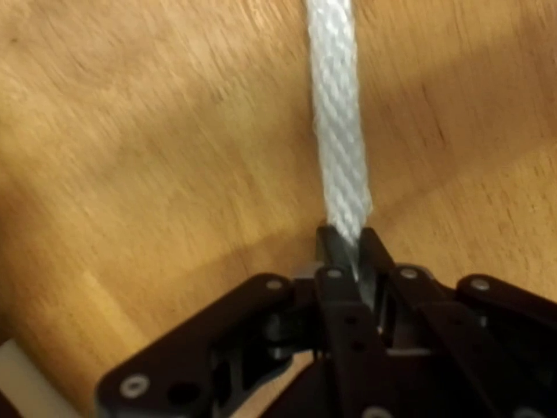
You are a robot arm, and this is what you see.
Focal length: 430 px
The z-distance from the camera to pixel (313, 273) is 13.9 cm.
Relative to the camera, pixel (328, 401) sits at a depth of 8.2 cm.
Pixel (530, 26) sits 17.4 cm from the camera.
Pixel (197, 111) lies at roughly 16.6 cm from the camera.
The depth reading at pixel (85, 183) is 16.6 cm.
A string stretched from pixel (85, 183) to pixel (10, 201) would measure 2.9 cm.
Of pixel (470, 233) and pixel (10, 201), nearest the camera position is pixel (10, 201).
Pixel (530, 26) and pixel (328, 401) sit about 17.1 cm from each other.
